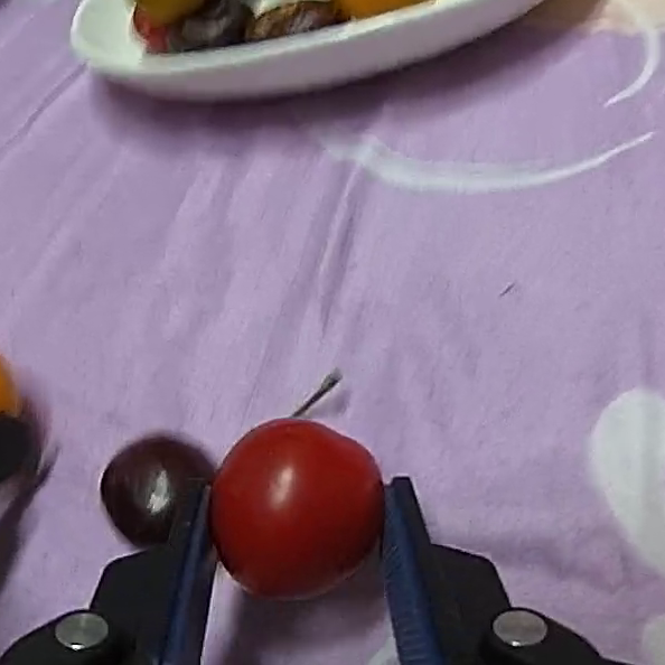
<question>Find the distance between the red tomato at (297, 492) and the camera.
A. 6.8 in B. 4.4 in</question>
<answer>B</answer>
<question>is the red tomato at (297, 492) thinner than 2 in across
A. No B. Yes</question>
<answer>B</answer>
